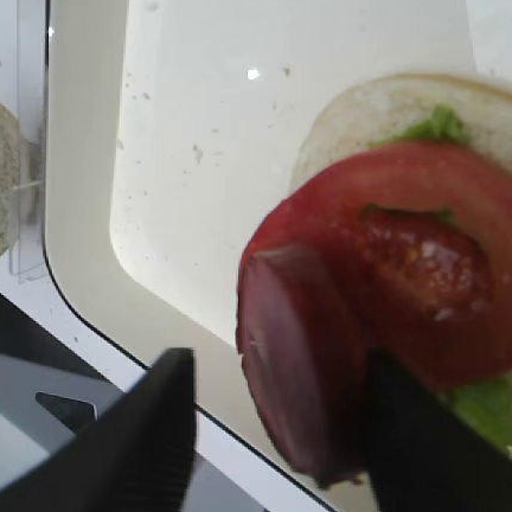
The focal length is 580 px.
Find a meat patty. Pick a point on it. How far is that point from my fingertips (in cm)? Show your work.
Where the fingertips would meet: at (279, 394), depth ≈ 11.9 cm
Meat patty: at (301, 359), depth ≈ 11.0 cm
Ahead = object depth - fingertip depth = 11.0 - 11.9 = -0.9 cm
Right of the fingertips ≈ 0.4 cm
Down from the fingertips ≈ -0.9 cm
Total distance = √(ahead² + right² + down²) = √((-0.9)² + 0.4² + (-0.9)²) = 1.3 cm
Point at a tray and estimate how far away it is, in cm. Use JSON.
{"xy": [88, 147], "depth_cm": 21.1}
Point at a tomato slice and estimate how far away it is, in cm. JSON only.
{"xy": [456, 275], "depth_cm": 12.6}
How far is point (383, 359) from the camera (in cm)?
11.0
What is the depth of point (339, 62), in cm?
15.6
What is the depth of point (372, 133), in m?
0.14
